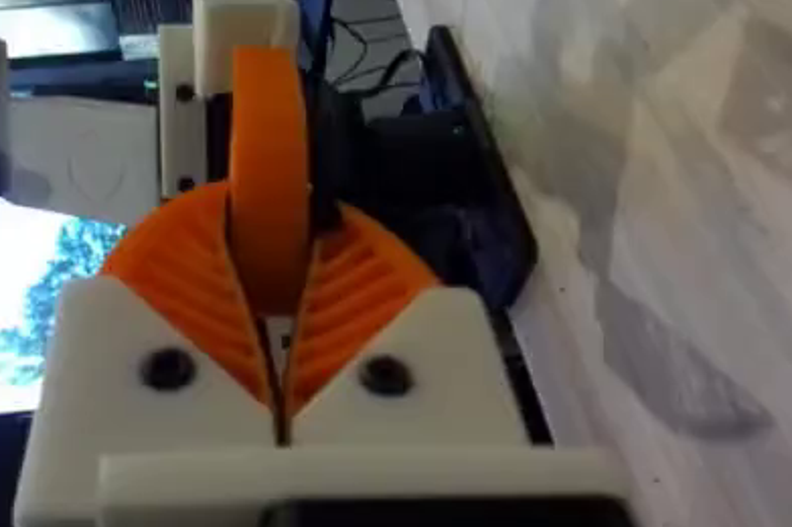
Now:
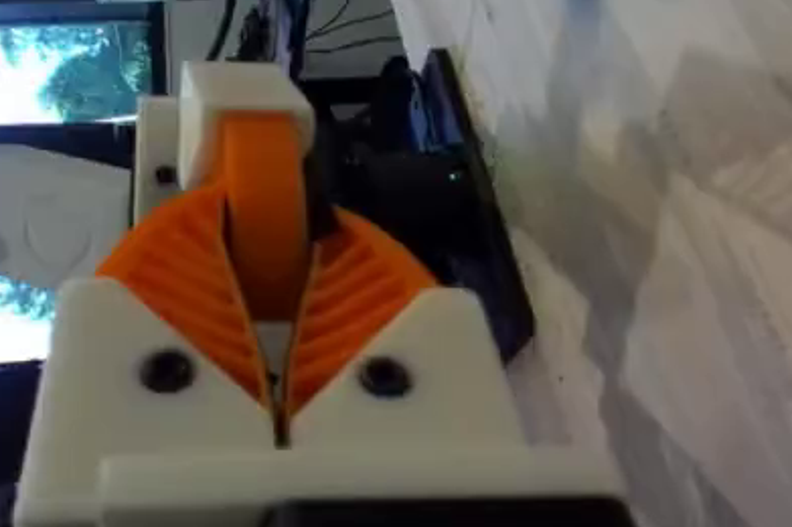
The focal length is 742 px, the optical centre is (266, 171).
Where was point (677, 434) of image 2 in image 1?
[663, 306]
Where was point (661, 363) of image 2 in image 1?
[644, 245]
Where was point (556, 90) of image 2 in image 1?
[539, 30]
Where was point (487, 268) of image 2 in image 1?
[491, 211]
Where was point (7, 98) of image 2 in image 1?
hidden
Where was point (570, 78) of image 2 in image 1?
[549, 15]
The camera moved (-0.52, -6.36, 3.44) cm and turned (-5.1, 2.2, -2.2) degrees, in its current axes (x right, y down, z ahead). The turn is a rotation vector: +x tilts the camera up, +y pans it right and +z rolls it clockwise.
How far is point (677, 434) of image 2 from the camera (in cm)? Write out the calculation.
In image 1: (663, 306)
Lens distortion: small
Without the rotation = (663, 306) rotated by (5.1, -2.2, 2.2) degrees = (618, 251)
Disparity in y = 251 − 434 = -183 px
Pixels from centre = 251 − 171 = 80 px
Depth = (focal length × move down − pixels from centre × move ahead) ÷ disparity = (742 × (-6.36) − 80 × 3.44) ÷ (-183) = (-4719.12 − 275.2) ÷ (-183) = -4994.32 ÷ (-183) = 27.3 cm
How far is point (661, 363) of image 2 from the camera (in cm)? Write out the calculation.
In image 1: (644, 245)
Lens distortion: small
Without the rotation = (644, 245) rotated by (5.1, -2.2, 2.2) degrees = (605, 192)
Disparity in y = 192 − 363 = -171 px
Pixels from centre = 192 − 171 = 21 px
Depth = (focal length × move down − pixels from centre × move ahead) ÷ disparity = (742 × (-6.36) − 21 × 3.44) ÷ (-171) = (-4719.12 − 72.24) ÷ (-171) = -4791.36 ÷ (-171) = 28.0 cm
